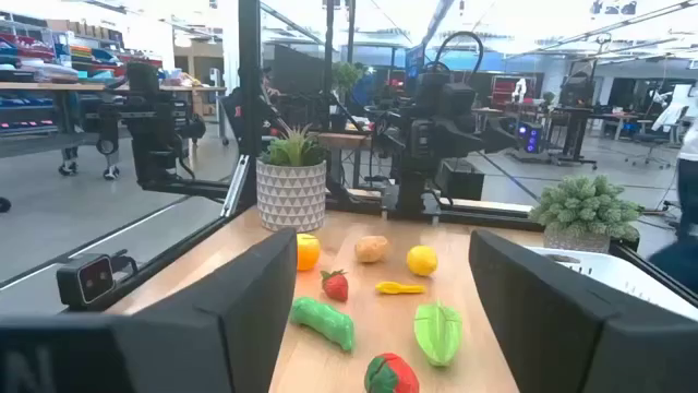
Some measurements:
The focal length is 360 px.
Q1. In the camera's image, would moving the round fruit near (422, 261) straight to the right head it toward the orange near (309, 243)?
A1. no

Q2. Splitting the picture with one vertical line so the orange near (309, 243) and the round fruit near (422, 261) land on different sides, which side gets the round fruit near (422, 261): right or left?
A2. right

